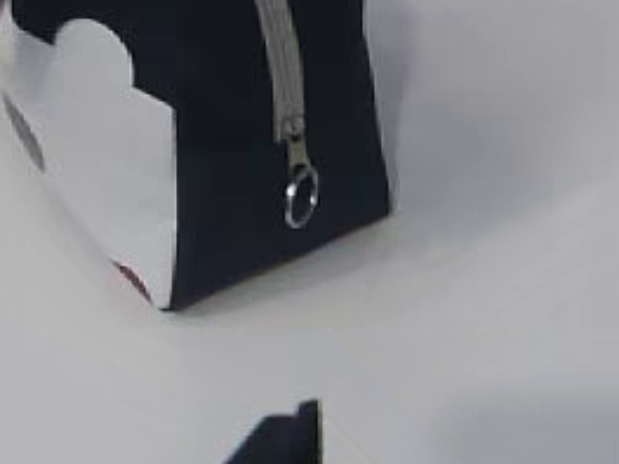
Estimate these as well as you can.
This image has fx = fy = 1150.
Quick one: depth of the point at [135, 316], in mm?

580

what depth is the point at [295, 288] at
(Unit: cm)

58.9

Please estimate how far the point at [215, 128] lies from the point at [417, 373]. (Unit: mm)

149

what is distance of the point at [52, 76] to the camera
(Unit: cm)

54.2

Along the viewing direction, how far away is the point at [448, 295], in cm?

58.0

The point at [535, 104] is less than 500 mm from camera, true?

Nope.

